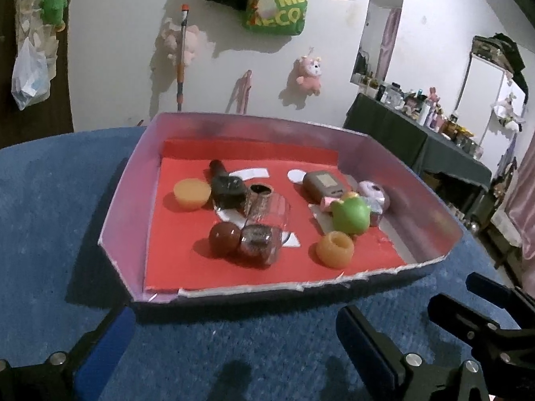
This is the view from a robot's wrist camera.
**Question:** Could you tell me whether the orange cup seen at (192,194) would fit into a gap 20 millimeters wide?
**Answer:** No

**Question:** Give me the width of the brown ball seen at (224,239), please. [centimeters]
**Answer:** 2.5 centimeters or so.

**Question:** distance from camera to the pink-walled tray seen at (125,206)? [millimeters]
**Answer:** About 154 millimeters.

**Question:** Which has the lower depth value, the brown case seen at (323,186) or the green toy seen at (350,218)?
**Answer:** The green toy is closest.

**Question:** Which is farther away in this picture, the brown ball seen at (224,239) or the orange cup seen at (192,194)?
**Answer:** My answer is the orange cup.

